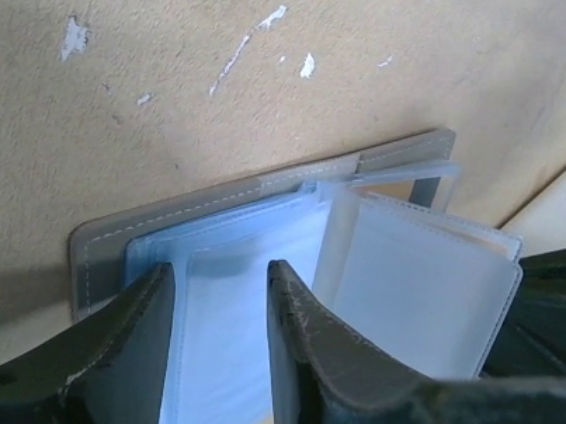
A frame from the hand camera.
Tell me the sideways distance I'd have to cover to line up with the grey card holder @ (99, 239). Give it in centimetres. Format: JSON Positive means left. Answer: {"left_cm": 2.9}
